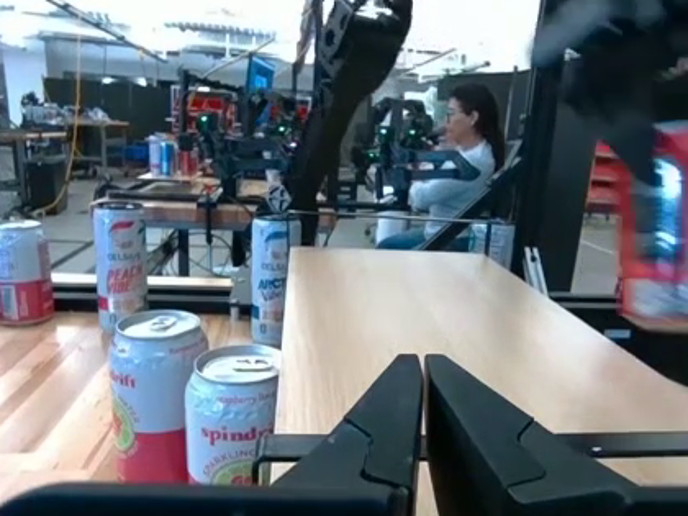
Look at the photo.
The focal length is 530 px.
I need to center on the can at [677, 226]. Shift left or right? right
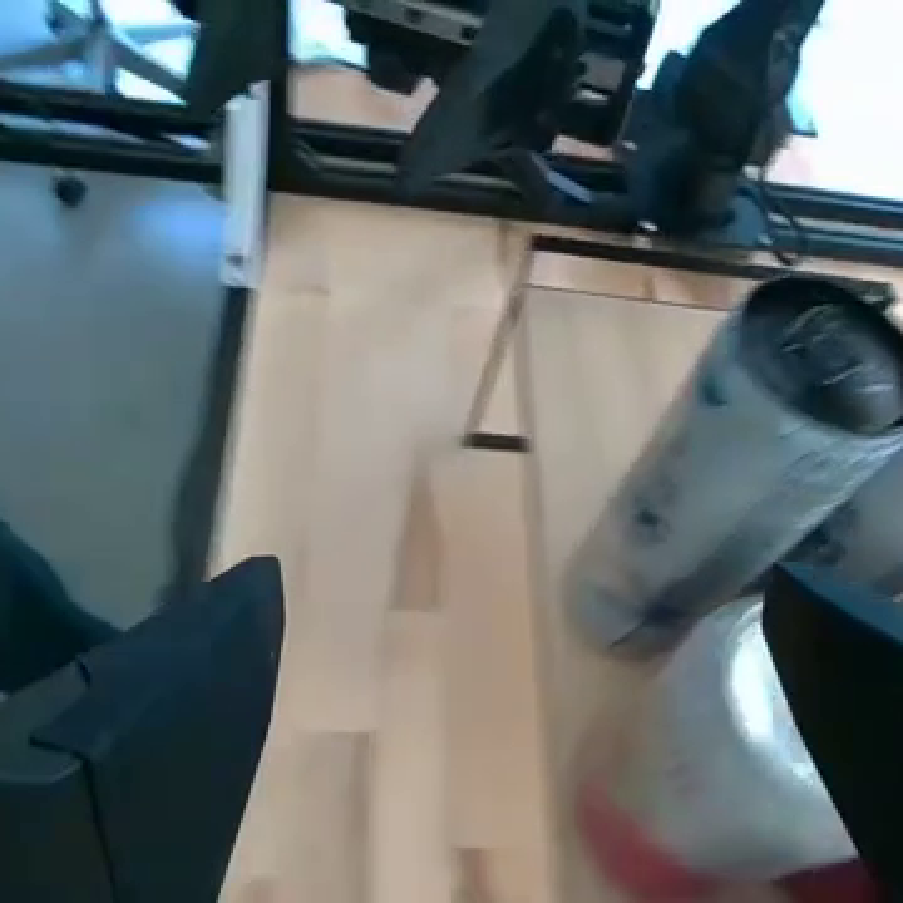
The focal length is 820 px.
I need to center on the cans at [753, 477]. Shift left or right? right
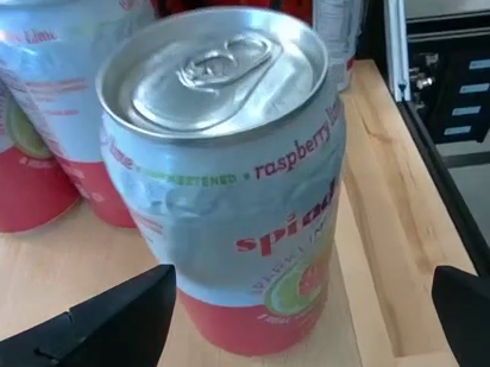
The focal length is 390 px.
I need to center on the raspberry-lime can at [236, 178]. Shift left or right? left
